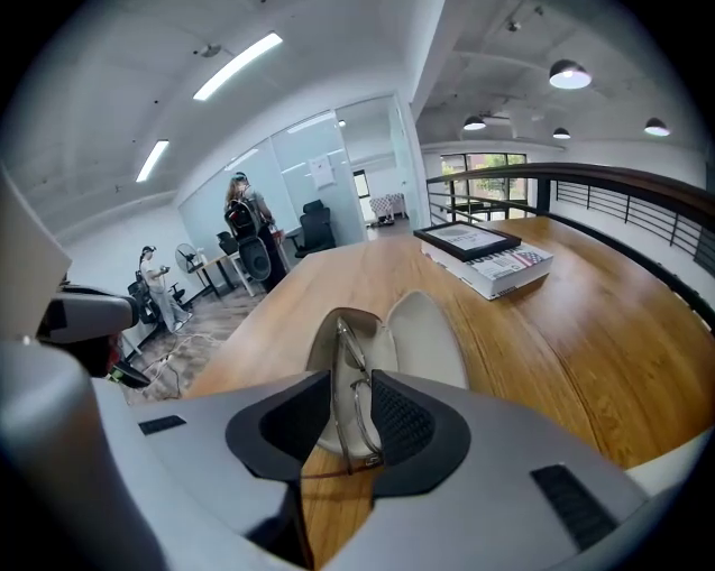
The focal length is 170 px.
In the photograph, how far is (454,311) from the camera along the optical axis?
0.761 ft

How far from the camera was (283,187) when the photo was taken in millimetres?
2451

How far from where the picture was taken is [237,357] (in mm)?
265

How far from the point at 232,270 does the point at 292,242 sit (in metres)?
1.912

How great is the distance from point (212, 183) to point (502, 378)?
4.378m

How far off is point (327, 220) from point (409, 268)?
2230mm

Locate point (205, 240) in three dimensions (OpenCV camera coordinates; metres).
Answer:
(-3.544, -1.057, 3.126)

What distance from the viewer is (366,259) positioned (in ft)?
1.614

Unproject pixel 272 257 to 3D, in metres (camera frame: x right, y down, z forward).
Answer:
(-0.949, -0.313, 1.761)

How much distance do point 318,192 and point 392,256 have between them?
254.1 centimetres

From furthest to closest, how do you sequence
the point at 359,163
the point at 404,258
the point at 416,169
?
1. the point at 359,163
2. the point at 416,169
3. the point at 404,258

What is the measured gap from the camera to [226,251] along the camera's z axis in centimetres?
251.0

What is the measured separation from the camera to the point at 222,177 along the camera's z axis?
7.888 feet

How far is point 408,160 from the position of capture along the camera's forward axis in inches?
88.88

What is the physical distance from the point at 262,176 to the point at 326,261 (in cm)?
294.5

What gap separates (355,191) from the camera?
242.2cm

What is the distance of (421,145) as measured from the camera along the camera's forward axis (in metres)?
3.734

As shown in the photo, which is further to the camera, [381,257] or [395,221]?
[395,221]

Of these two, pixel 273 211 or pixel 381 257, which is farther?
pixel 273 211

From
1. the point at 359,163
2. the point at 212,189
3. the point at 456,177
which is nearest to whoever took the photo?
the point at 456,177

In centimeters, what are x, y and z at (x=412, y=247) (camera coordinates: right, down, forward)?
(16.3, -11.3, 48.4)

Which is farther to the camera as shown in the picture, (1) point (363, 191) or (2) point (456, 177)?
(1) point (363, 191)

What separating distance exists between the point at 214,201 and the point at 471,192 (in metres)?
7.324
